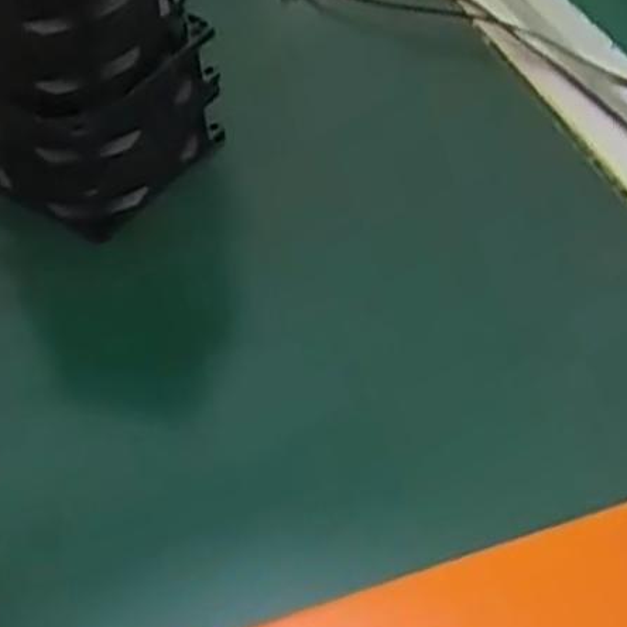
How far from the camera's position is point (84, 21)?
1.137ft

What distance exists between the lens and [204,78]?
0.400 metres

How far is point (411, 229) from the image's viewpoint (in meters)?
0.486

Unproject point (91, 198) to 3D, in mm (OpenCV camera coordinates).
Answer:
(-89, -46, 388)

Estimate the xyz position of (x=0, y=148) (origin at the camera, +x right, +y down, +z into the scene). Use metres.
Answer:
(-0.130, -0.068, 0.400)

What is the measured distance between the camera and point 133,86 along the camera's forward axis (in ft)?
1.210

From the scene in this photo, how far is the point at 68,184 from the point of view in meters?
0.385

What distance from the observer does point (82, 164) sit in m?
0.378

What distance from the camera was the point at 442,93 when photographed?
46.2 centimetres

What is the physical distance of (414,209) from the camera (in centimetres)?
48.0

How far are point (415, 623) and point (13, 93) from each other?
0.783 feet

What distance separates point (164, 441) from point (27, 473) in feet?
0.255

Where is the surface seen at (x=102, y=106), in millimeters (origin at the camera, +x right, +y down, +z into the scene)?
(-80, -77, 369)

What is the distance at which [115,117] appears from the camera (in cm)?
37.1

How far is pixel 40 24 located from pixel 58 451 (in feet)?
0.814
